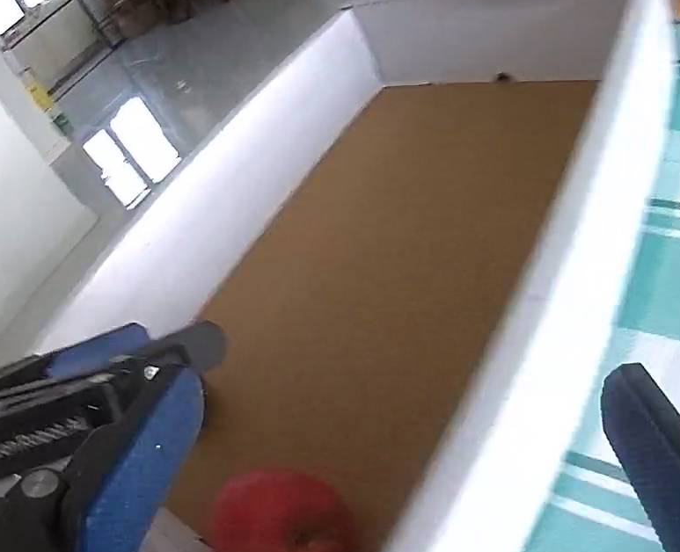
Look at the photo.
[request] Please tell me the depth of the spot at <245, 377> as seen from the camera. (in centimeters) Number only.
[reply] 33.2
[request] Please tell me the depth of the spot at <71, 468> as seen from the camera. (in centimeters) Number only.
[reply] 8.1
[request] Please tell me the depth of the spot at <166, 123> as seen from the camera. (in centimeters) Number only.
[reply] 246.6
